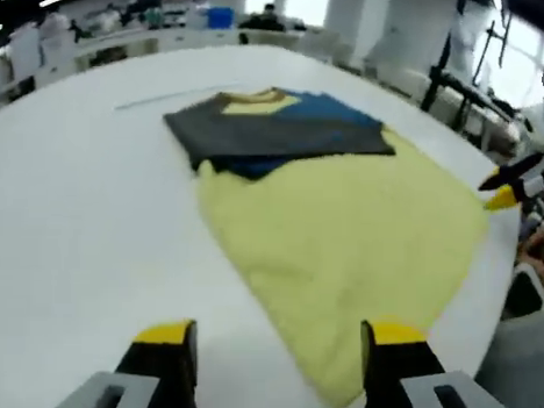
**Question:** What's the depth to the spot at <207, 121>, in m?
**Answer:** Around 0.314 m

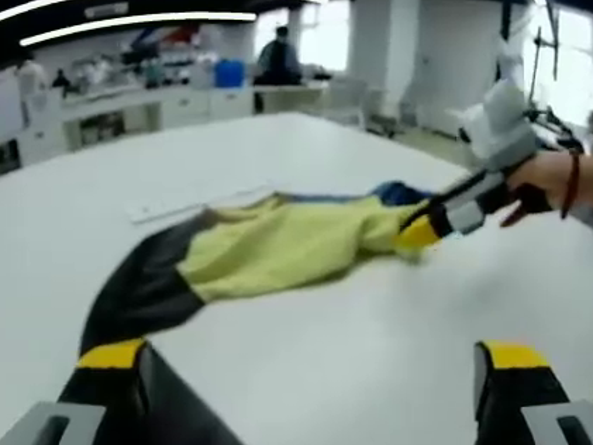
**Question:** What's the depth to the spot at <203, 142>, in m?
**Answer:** Around 0.772 m

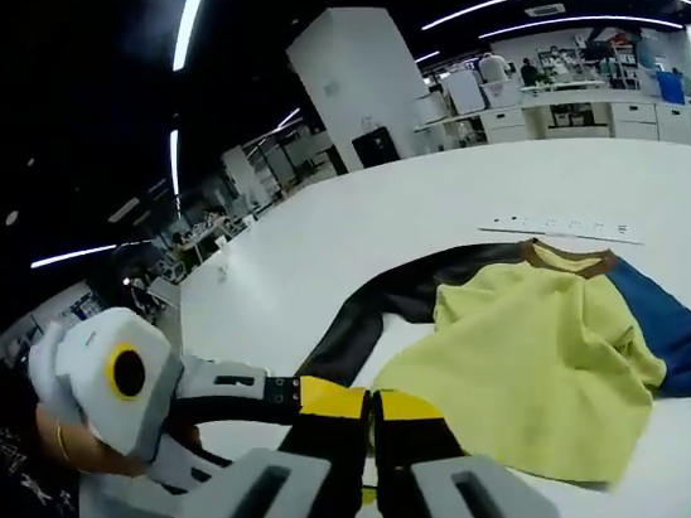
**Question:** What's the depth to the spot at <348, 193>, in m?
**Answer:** Around 1.094 m

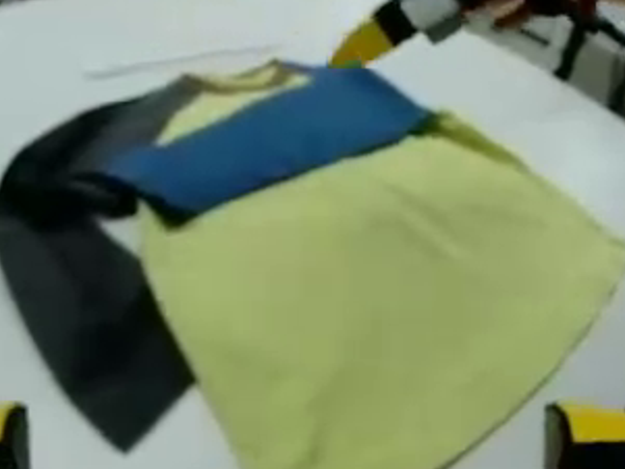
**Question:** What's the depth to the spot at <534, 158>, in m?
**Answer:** Around 0.429 m

